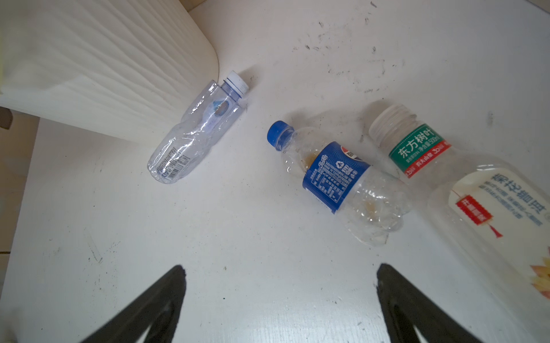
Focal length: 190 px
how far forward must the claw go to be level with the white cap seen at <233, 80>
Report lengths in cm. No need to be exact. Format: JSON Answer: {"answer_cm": 23}
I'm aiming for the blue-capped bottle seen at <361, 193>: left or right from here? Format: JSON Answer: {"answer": "right"}
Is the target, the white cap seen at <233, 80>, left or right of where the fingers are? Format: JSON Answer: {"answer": "left"}
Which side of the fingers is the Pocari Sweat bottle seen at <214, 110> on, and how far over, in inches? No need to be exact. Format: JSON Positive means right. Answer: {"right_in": -4}
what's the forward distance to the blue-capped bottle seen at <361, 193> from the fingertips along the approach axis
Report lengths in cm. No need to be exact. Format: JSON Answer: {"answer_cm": 8}
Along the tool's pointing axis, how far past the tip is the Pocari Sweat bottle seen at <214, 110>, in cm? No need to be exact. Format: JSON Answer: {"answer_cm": 21}
